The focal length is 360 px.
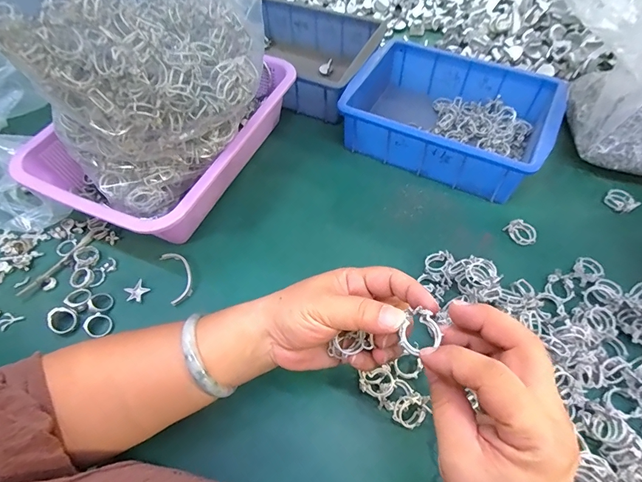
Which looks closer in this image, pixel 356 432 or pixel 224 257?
pixel 356 432

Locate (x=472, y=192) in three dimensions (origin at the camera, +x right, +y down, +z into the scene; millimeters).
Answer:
(188, -61, 449)

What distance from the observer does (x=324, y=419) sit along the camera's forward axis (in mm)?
319

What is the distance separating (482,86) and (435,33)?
206 mm

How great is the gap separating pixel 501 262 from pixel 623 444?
18.1cm

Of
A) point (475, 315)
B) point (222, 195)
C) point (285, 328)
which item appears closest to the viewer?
point (475, 315)

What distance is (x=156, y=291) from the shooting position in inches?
15.40

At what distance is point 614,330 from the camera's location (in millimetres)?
337

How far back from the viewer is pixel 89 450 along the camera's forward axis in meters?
0.258

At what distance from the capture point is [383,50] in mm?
515

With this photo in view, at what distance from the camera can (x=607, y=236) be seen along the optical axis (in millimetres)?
411

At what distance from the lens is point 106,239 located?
42.5cm

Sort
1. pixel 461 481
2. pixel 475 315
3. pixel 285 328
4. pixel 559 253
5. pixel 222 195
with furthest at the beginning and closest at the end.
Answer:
pixel 222 195
pixel 559 253
pixel 285 328
pixel 475 315
pixel 461 481

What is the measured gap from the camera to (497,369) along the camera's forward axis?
0.181 m

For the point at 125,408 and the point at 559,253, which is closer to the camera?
the point at 125,408

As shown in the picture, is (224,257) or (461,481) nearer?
(461,481)

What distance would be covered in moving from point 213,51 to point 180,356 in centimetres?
25.9

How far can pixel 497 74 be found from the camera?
48.2cm

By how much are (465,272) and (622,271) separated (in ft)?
0.571

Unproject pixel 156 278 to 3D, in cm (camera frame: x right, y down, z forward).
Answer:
(-18.1, 4.1, 39.9)

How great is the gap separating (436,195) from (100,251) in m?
0.406

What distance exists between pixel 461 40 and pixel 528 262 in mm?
398

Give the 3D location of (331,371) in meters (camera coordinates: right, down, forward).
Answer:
(0.009, 0.122, 0.339)
